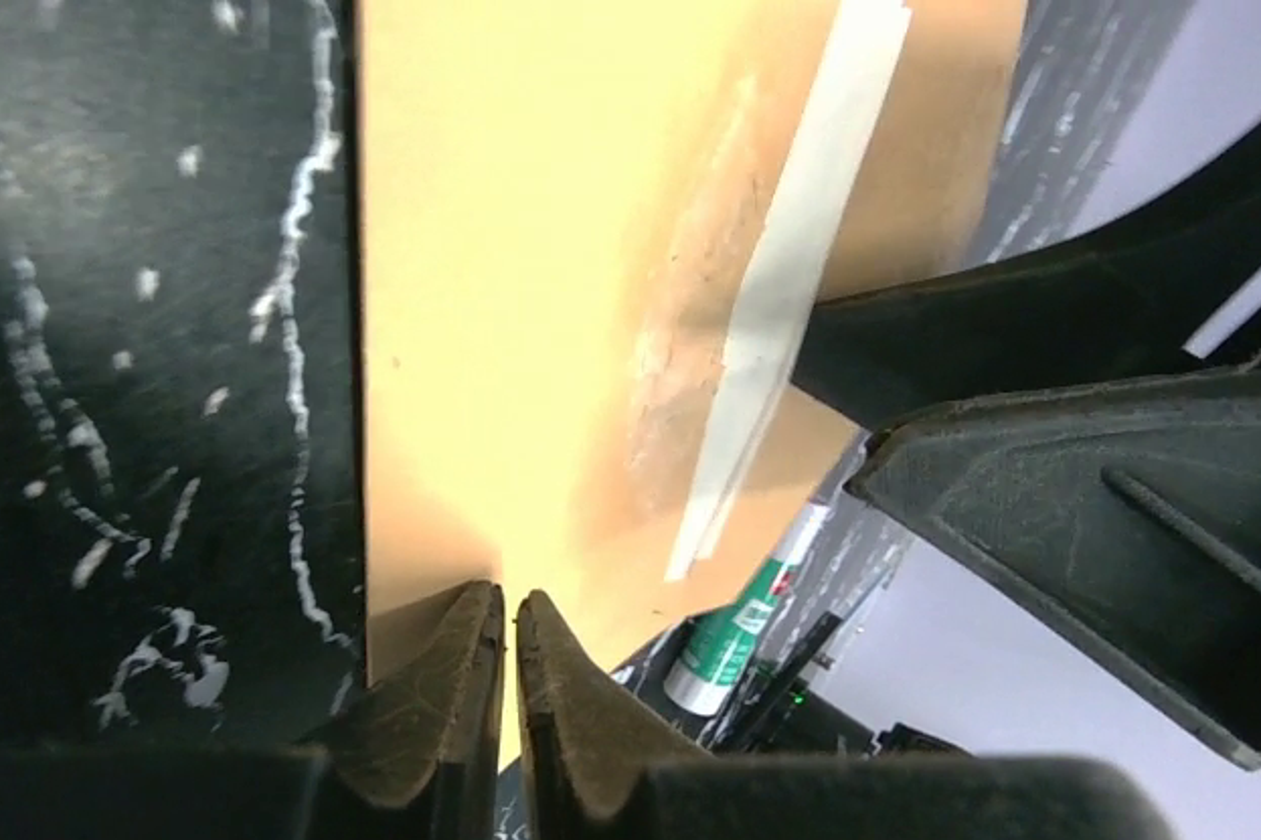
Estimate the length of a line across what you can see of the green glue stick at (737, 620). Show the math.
Real size ≈ 7.9 cm
Endpoints: (684, 708), (808, 505)
Size in pixels = sqrt((808 - 684)^2 + (708 - 505)^2) = 238 px
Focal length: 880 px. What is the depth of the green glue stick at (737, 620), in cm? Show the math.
Depth = focal length * real size / size in pixels = 880 * 7.9 / 238 = 29.2 cm
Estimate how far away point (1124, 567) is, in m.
0.140
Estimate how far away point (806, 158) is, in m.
0.153
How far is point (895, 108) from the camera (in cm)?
17.3
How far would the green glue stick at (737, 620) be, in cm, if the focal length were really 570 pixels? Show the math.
Depth = focal length * real size / size in pixels = 570 * 7.9 / 238 = 18.9 cm
